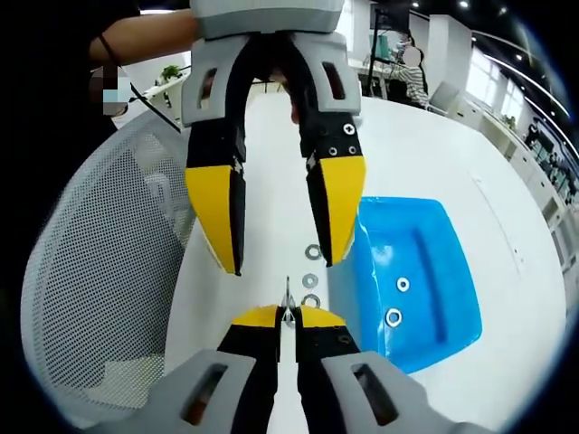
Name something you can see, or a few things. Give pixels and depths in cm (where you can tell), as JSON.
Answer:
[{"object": "tweezers", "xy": [287, 297]}, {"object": "blue container", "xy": [433, 235], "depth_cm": 18.5}, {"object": "counter", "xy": [516, 208]}]

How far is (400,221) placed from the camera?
20.5 centimetres

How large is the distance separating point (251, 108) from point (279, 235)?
18.08 inches

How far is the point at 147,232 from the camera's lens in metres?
0.191

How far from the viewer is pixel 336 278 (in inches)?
7.43

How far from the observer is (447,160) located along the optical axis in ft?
1.097

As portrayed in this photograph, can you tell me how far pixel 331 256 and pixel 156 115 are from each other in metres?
0.302

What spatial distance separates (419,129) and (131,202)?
2.227 feet

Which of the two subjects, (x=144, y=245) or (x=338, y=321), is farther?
(x=144, y=245)

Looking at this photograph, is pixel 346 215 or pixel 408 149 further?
pixel 408 149

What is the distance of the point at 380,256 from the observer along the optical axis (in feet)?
0.650

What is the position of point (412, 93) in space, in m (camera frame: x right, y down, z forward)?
(1.327, -1.389, 1.415)

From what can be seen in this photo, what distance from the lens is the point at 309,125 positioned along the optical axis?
3.00 inches

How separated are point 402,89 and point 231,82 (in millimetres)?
2370

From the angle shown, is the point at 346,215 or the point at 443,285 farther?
the point at 443,285

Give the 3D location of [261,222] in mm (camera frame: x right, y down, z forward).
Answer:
(-37, 2, 235)

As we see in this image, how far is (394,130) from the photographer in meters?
0.404

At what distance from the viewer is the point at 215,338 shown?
0.150 metres
